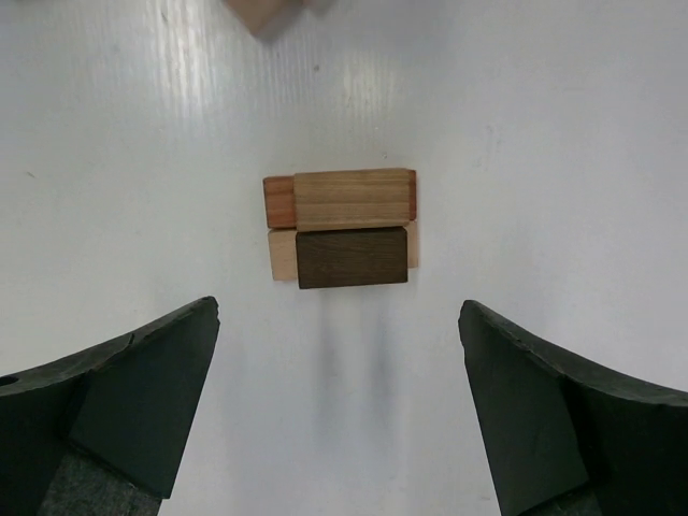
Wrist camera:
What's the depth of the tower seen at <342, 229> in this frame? 22.6 cm
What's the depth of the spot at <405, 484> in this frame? 31.7 cm
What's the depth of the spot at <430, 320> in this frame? 28.6 cm
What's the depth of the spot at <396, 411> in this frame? 30.1 cm
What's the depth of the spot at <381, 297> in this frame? 28.0 cm
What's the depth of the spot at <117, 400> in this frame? 8.8 cm
